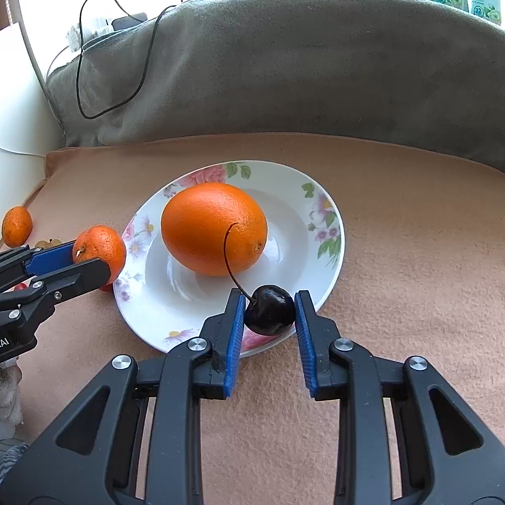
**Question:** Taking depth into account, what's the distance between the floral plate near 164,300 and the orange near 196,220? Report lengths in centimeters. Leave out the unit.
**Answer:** 6.9

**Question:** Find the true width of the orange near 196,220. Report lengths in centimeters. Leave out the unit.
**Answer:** 7.1

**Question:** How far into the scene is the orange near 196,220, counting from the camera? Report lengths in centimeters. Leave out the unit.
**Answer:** 14.9

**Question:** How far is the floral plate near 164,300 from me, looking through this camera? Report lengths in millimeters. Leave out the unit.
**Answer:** 169

